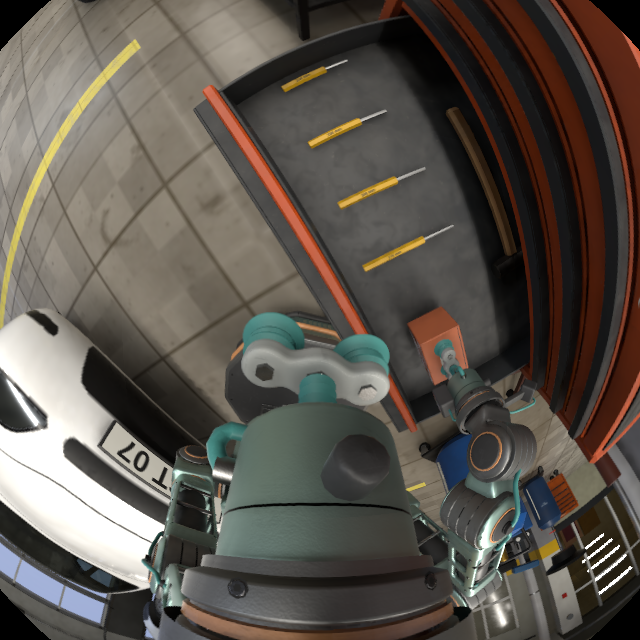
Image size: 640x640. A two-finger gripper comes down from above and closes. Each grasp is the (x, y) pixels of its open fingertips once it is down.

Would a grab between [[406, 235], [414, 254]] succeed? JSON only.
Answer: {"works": true}

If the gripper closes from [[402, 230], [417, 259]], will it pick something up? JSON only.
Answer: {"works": true}

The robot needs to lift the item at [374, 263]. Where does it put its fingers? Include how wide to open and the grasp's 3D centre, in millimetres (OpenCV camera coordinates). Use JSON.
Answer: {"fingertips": [[406, 235], [414, 255]], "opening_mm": 36, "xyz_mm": [145, -120, 375]}

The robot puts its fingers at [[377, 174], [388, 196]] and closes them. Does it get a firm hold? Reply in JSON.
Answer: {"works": true}

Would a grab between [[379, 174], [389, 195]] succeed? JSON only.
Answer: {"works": true}

